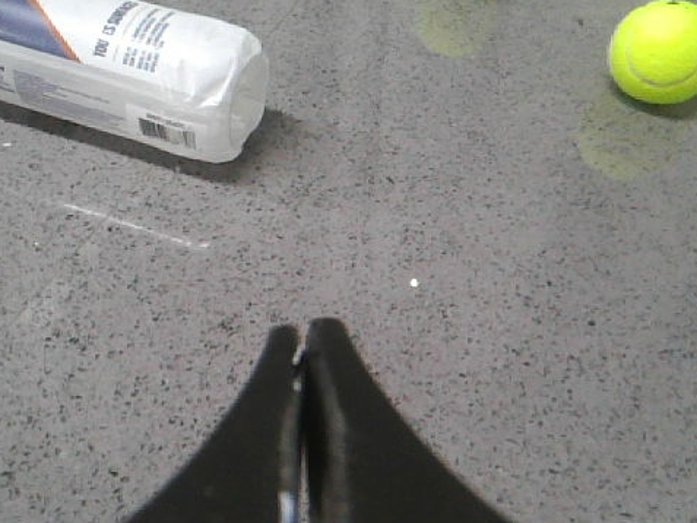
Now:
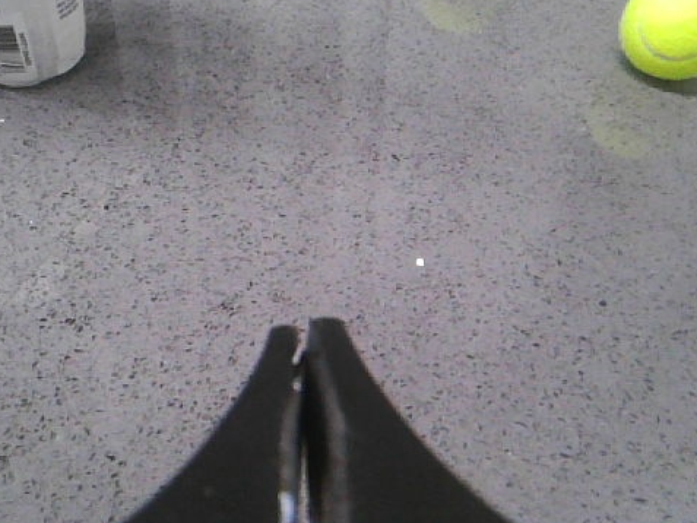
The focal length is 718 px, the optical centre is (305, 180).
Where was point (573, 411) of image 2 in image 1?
[562, 428]
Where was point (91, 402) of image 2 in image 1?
[94, 419]
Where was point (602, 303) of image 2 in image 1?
[591, 322]
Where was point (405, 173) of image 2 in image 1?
[400, 195]
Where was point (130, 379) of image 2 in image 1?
[132, 397]
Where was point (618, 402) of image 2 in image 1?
[606, 420]
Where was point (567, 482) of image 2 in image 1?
[556, 498]
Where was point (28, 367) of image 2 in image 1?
[33, 385]
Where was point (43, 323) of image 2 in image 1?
[48, 342]
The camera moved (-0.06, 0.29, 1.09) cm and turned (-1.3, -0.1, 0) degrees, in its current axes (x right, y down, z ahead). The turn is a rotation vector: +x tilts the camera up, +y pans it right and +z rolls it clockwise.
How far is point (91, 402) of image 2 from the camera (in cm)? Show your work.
In image 1: (94, 419)
Lens distortion: small
With the camera's turn undone = (94, 419) rotated by (1.3, 0.1, 0) degrees = (97, 401)
Shift in x = 97 − 91 = 6 px, too small to triangulate
Depth ≈ 26.8 cm
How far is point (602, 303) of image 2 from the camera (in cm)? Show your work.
In image 1: (591, 322)
Lens distortion: small
With the camera's turn undone = (591, 322) rotated by (1.3, 0.1, 0) degrees = (591, 305)
Shift in x = 591 − 602 = -11 px
Pixels from centre = 591 − 305 = 286 px
Depth = (focal length × move right − pixels from centre × move ahead) ÷ shift = (718 × (-0.06) − 286 × 1.09) ÷ (-11) = (-43.08 − 311.74) ÷ (-11) = -354.82 ÷ (-11) = 32.3 cm
